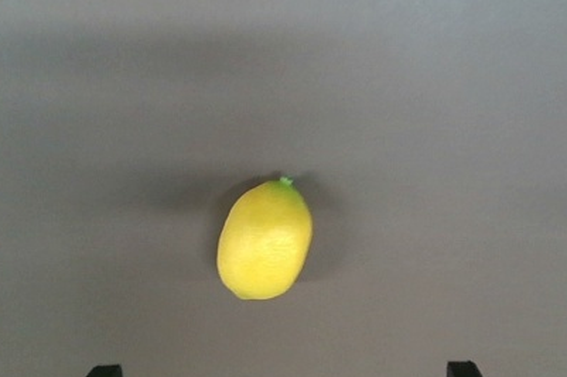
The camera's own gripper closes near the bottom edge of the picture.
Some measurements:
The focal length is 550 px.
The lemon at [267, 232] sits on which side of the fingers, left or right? left
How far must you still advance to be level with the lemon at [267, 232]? 7.9 inches
